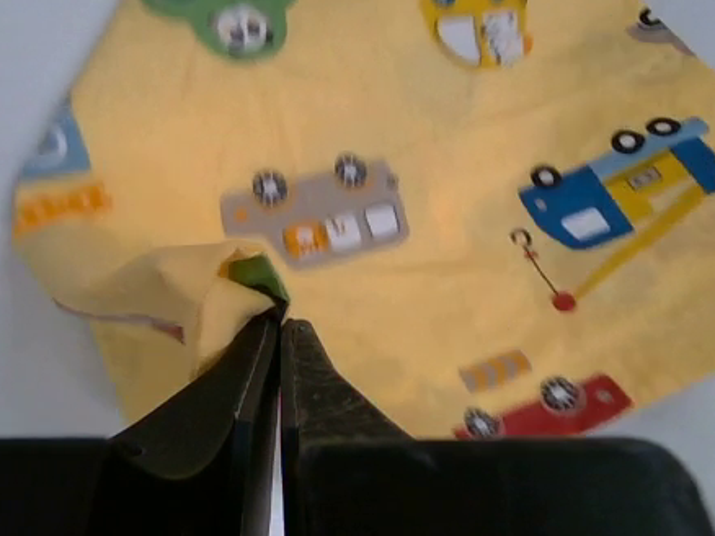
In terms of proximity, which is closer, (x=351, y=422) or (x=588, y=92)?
(x=351, y=422)

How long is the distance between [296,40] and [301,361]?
289 mm

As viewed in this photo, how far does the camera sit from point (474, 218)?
387mm

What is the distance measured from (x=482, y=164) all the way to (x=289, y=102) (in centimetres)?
12.4

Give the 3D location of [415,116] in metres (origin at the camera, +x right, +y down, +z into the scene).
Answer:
(0.034, -0.090, 0.382)

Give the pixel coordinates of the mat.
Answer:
(204,288)

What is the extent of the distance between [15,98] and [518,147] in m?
0.287

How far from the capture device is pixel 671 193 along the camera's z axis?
407 mm

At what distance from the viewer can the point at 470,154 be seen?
393 millimetres

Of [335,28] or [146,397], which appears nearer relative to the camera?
[146,397]

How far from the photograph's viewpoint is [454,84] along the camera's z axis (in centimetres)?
39.5

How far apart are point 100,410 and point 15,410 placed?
0.039 metres

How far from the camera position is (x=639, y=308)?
1.286 feet

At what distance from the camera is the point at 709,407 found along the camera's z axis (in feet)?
1.522

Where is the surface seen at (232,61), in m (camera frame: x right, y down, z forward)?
(-0.069, -0.114, 0.345)

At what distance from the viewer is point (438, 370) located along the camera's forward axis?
0.360 meters

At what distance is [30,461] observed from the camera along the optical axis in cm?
3.2
